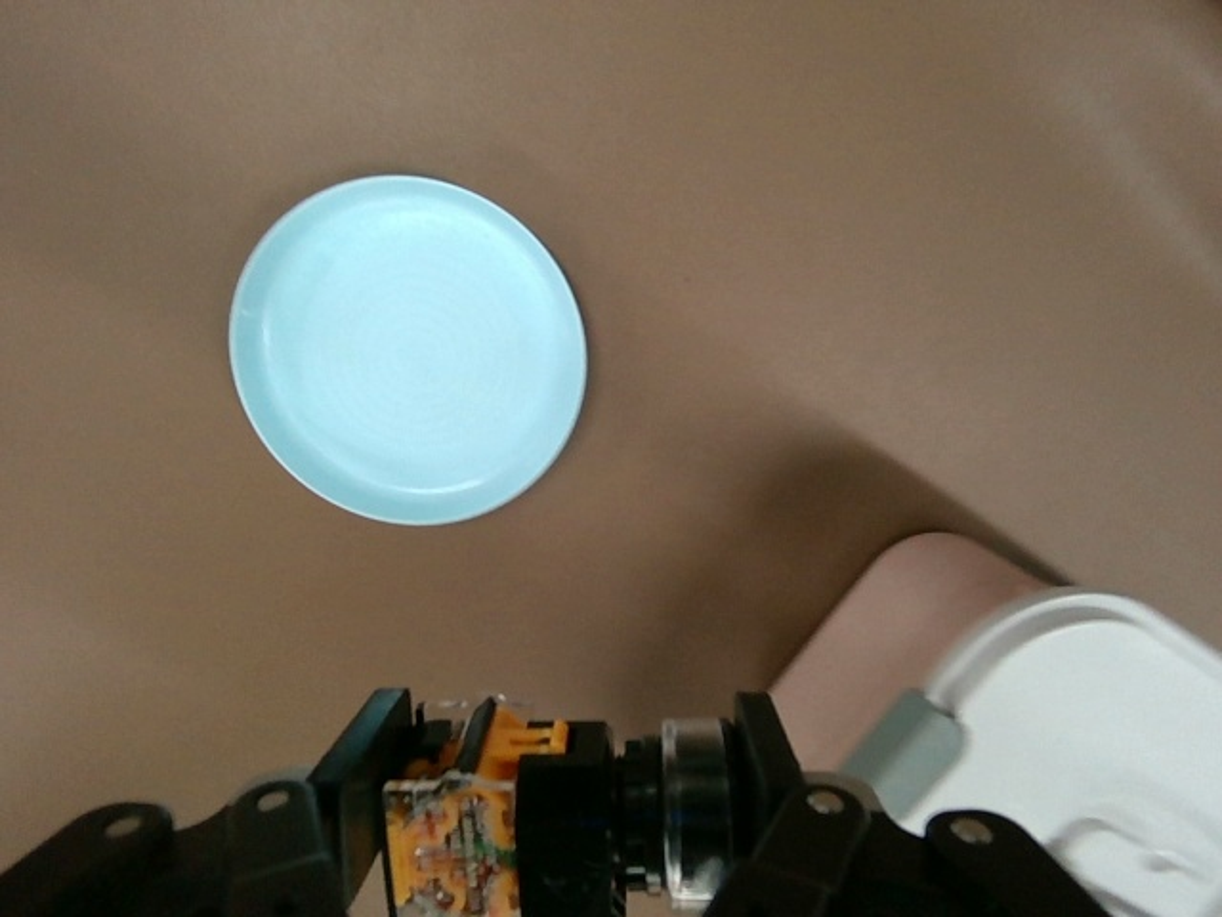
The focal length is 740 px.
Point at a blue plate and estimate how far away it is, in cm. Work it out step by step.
Location: (405, 352)
Edges: (230, 350), (587, 350)
Size in the image = 587 - 230 = 357 px
Real size ≈ 18.8 cm
Depth = focal length × real size / size in the image = 740 × 18.8 / 357 = 39.0 cm
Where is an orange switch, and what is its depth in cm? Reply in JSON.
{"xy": [554, 822], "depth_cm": 12.8}
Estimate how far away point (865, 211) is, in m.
0.407
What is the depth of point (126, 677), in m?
0.457
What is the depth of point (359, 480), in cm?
42.2
